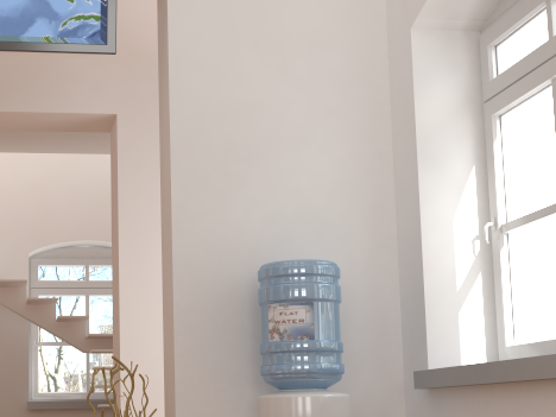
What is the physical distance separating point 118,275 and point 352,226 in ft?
8.73

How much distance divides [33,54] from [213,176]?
287cm

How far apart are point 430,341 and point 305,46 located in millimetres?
1591

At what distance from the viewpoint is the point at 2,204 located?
36.6 ft

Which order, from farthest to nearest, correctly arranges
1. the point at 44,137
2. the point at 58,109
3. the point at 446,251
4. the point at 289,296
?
1. the point at 44,137
2. the point at 58,109
3. the point at 446,251
4. the point at 289,296

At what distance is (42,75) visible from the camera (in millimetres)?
7510

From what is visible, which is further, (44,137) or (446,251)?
(44,137)

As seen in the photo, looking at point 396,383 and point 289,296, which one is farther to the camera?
point 396,383

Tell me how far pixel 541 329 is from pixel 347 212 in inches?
41.5

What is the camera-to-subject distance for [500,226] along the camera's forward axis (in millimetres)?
4976

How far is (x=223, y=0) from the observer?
531cm

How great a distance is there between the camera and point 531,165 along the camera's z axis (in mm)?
5202

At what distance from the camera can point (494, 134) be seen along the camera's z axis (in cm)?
506

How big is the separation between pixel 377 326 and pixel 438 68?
126cm

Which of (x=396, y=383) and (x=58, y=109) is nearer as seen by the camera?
(x=396, y=383)

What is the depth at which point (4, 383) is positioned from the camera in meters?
10.8

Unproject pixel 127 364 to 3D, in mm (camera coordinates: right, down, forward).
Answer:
(-1045, 1086, 7255)

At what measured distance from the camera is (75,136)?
9596mm

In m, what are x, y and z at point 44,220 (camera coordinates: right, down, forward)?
(-2.52, 0.12, 11.24)

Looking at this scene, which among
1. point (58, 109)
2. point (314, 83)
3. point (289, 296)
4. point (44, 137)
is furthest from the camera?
point (44, 137)

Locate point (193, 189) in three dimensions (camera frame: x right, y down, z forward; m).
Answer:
(-0.41, -0.09, 5.08)

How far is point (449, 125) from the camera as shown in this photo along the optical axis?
5.14m

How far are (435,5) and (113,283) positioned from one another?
364 cm
